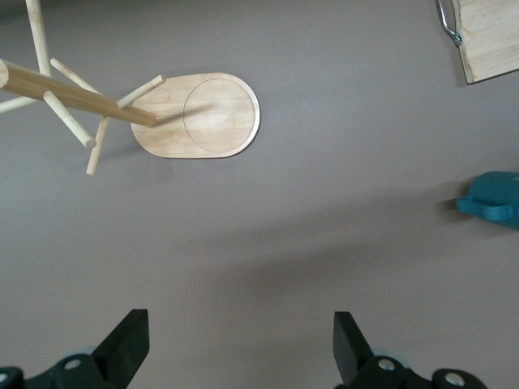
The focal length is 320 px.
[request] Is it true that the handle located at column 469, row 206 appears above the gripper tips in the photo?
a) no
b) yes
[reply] b
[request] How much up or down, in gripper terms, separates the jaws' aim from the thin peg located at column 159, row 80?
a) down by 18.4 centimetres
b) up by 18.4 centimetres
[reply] b
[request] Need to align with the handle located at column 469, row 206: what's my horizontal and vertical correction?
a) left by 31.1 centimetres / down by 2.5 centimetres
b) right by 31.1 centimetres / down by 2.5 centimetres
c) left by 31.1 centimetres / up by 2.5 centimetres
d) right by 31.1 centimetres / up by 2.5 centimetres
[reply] d
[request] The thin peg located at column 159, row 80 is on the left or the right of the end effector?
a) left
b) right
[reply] a
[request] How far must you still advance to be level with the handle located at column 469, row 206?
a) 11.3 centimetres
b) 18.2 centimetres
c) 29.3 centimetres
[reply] c
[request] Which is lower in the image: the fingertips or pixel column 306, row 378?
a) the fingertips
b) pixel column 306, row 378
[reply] b
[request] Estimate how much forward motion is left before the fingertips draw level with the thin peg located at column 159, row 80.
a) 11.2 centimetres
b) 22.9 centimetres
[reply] b
